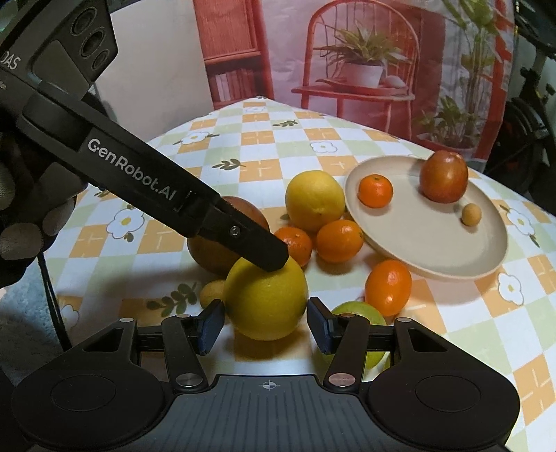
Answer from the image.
Query: Looking at this image, is the small orange at (338, 239) placed to the right or the left of the small tan fruit at (472, 214)?
Result: Left.
Query: Is the small orange at (338, 239) narrow enough for the robot's fingers, which open to 69 millimetres?
Result: Yes.
Query: So if the beige plate at (417, 231) were to go to where the small tan fruit at (472, 214) is, what's that move in the camera's left/right, up/down and forward/back?
Result: Right 69 millimetres / up 19 millimetres / back 17 millimetres.
